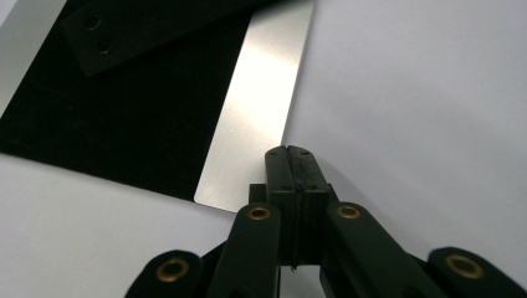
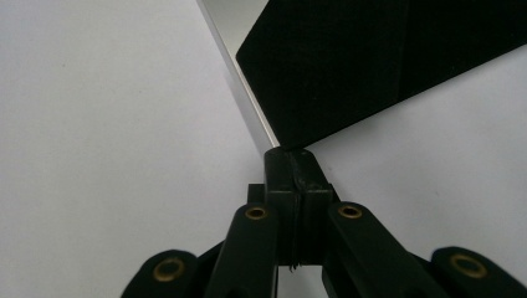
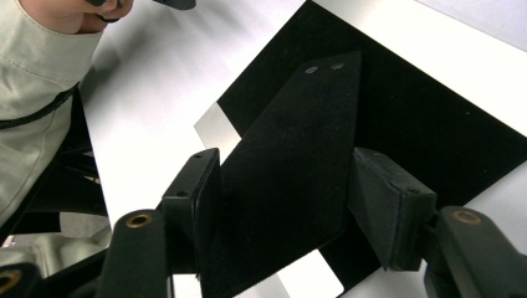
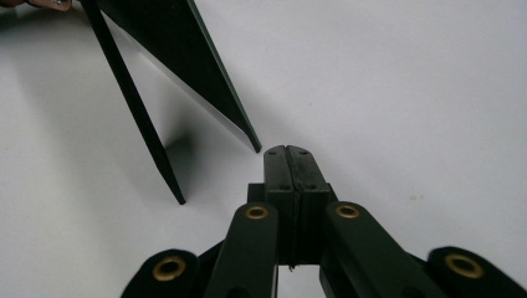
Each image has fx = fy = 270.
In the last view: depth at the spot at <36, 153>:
19.4 cm
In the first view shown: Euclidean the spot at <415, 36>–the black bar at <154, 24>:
13.2 cm
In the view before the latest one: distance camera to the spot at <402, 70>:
14.5 cm
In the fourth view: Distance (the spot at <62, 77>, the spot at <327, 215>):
26.2 cm
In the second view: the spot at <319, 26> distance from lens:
11.7 cm
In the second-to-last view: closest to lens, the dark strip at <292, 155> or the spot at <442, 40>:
the dark strip at <292, 155>
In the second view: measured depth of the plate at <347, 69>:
11.2 cm
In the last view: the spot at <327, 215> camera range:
7.1 cm
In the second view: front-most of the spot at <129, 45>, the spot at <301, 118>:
the spot at <301, 118>
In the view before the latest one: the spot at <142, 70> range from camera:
29.1 cm
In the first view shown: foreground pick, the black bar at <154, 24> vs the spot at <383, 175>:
the spot at <383, 175>
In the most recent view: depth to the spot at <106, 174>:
18.2 cm
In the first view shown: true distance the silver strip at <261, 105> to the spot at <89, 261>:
9.9 cm
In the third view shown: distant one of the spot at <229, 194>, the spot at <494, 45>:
the spot at <494, 45>
